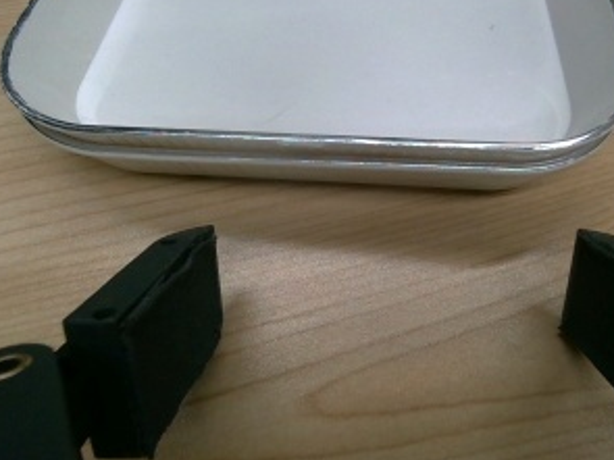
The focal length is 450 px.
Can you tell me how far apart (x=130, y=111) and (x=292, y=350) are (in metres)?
0.081

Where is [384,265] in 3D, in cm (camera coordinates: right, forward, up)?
(1.9, 10.8, -0.9)

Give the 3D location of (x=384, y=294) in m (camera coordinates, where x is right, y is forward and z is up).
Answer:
(0.018, 0.105, -0.015)

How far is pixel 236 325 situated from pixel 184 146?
0.136 ft

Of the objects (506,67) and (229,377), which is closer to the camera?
(229,377)

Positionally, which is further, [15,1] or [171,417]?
[15,1]

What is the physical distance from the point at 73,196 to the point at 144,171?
23mm

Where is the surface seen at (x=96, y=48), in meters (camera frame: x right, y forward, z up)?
(-0.063, 0.142, 0.055)

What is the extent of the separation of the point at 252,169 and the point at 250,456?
0.202ft

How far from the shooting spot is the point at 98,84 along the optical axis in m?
0.136

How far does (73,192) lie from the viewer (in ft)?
0.413

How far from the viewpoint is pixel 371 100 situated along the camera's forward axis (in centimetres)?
12.6

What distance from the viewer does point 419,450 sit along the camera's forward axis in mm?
89

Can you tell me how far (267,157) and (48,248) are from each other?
0.203ft

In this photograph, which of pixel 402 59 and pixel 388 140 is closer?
pixel 388 140

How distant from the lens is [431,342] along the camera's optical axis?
0.099 metres

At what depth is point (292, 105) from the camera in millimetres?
127

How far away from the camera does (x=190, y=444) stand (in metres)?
0.095

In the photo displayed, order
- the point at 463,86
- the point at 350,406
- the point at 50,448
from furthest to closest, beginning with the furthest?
the point at 463,86 → the point at 350,406 → the point at 50,448

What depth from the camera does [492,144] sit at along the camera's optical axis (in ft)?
0.295

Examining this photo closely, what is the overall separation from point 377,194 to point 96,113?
0.081 meters

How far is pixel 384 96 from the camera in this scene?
0.126 metres

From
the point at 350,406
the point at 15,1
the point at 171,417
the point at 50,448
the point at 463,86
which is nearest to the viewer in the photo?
the point at 50,448
